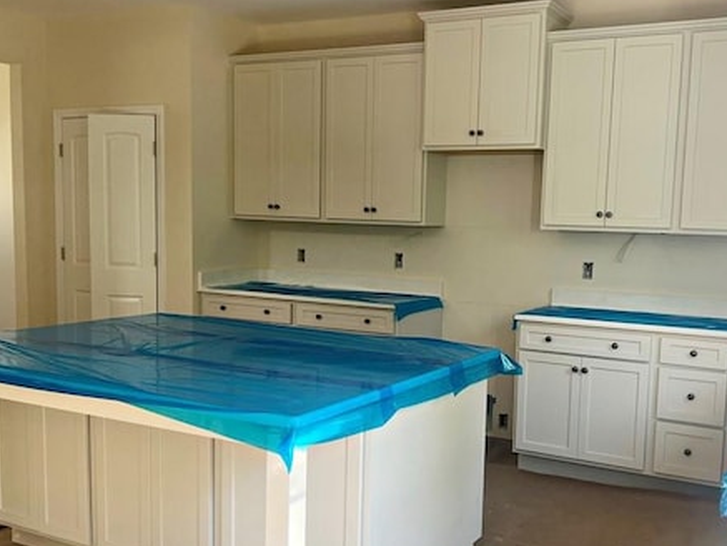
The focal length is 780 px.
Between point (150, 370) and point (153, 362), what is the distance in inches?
5.4

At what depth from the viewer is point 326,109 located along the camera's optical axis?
198 inches

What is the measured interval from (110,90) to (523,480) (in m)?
3.74

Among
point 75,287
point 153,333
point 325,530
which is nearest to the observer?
point 325,530

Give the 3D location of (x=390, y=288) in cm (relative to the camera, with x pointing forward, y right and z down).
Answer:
(520, 18, 11)

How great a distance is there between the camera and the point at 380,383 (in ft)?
7.59

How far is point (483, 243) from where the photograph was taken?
15.9 feet

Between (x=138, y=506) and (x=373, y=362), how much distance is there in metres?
0.99

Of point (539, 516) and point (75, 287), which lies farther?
point (75, 287)

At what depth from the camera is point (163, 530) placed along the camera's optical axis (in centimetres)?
273

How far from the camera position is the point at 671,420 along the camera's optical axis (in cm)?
379

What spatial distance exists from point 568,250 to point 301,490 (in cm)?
297

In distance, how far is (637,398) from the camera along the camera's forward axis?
3.88 m

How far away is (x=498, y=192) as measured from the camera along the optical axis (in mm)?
4784

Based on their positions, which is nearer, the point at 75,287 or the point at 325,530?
the point at 325,530

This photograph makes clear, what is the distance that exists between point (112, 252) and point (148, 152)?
2.33 feet

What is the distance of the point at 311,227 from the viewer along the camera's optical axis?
5528 mm

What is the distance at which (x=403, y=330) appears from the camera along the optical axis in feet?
15.4

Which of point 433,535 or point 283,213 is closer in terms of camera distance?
point 433,535

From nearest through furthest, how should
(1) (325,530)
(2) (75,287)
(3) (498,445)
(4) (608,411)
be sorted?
(1) (325,530)
(4) (608,411)
(3) (498,445)
(2) (75,287)

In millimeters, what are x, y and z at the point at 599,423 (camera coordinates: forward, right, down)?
(3987, 1247, 795)

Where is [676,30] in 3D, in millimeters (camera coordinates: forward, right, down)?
(3925, 1609, -1245)

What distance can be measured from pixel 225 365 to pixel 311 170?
2.72m
